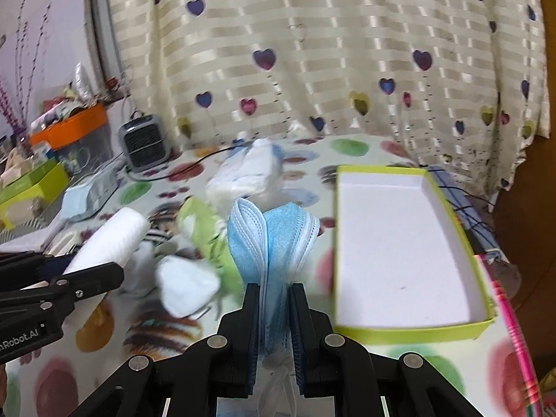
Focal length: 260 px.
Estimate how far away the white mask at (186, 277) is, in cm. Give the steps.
Physical size: about 5.1 cm
Endpoints: (182, 257), (195, 312)
Apparent size = sqrt((195 - 182)^2 + (312 - 257)^2) = 57 px
Distance = focal length * physical size / apparent size = 260 * 5.1 / 57 = 23.3 cm
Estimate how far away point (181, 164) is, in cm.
57.8
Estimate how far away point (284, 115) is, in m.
0.684
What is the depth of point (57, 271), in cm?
13.5
